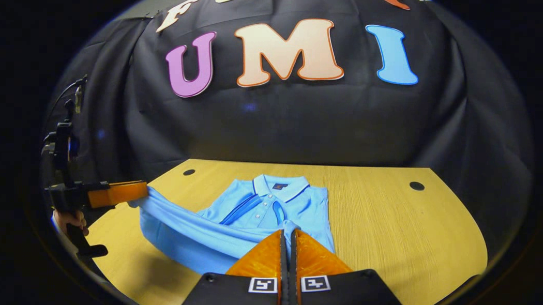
Q: Work out how far the spot at pixel (370, 160) is from the camera's viewpoint. In cm, please. Digits only.
A: 50.5
Q: What's the distance from my viewpoint to the blue shirt located at (245, 213), in cm? Digits only.
A: 35.1
Q: How much distance separates the camera from the spot at pixel (298, 157), in cm? Digits only.
A: 57.3
